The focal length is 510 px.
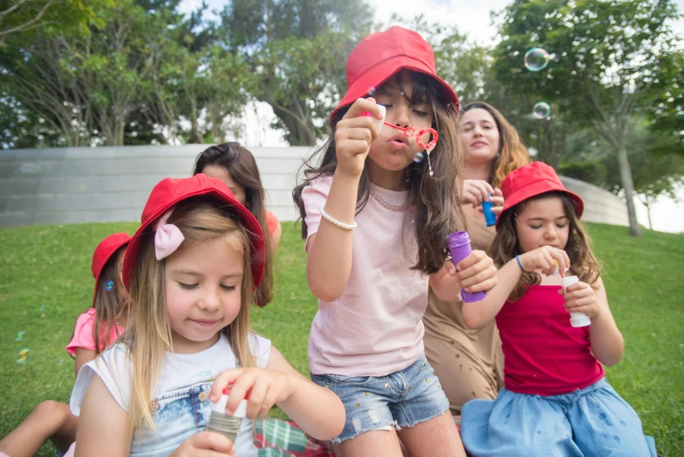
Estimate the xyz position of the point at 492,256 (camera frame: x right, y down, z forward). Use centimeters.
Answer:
(75, 14, 253)

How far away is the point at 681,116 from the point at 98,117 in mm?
15744

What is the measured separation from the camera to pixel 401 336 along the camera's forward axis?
1.93 m

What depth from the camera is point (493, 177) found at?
322 cm

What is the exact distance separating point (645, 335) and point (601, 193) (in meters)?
15.1

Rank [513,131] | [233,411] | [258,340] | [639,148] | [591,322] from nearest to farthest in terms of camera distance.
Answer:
1. [233,411]
2. [258,340]
3. [591,322]
4. [513,131]
5. [639,148]

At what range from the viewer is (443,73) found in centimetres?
1627

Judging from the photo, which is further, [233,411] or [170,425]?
[170,425]

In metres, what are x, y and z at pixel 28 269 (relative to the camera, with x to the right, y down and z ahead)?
(-4.64, 0.60, 7.49)

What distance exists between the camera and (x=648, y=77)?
1198 cm

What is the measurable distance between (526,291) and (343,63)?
1448 cm

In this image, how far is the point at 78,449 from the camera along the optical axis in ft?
4.53

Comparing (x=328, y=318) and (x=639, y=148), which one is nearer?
(x=328, y=318)

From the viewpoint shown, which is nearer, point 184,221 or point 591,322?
point 184,221

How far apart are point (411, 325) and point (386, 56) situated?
1004 millimetres

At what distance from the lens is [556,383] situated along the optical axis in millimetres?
2174

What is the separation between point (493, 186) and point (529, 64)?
1609 millimetres

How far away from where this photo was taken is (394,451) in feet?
5.79

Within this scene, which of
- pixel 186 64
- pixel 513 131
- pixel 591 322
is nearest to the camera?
pixel 591 322

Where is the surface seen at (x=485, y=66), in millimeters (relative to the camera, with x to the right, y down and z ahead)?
(4689, -5291, 16609)

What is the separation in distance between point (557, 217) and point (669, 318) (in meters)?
5.13

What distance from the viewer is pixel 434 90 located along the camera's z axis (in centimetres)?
184

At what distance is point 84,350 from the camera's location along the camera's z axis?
7.93 feet
